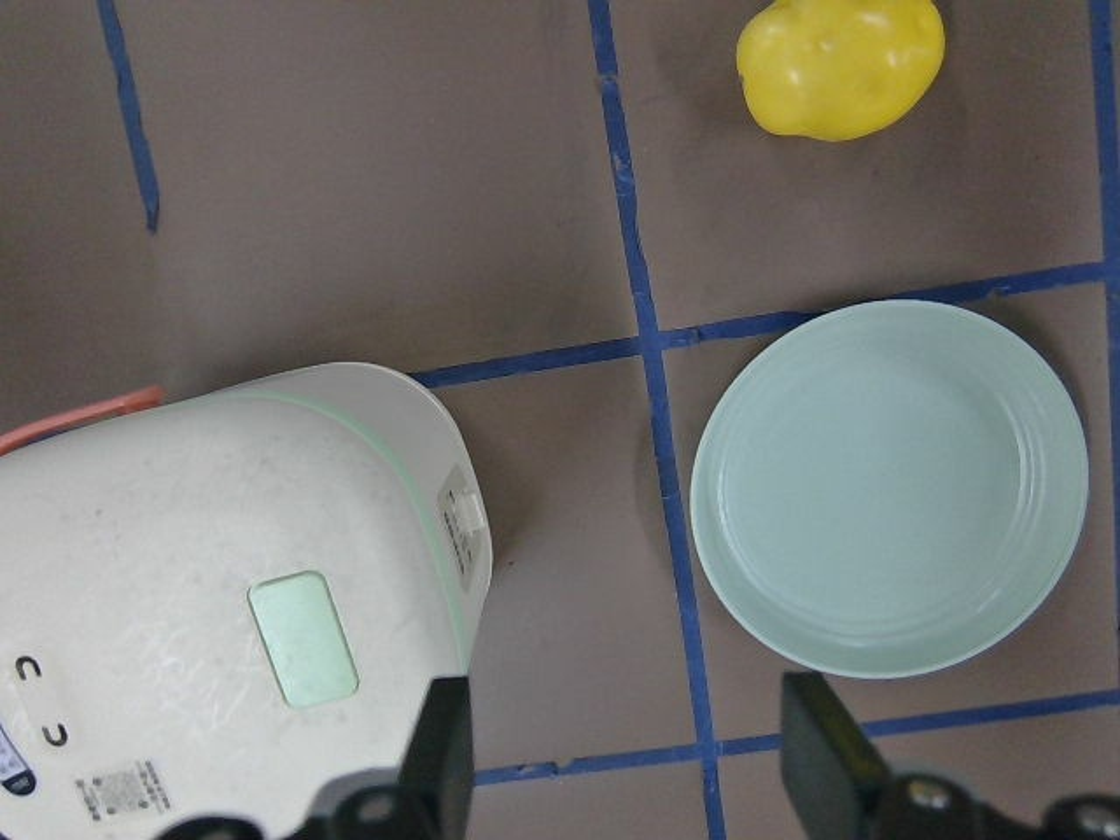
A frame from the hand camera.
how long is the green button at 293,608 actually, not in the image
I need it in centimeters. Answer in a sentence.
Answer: I make the green button at 293,608 about 4cm.
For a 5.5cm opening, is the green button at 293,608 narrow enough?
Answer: yes
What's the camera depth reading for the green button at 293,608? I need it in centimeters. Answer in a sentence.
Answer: Its depth is about 26cm.
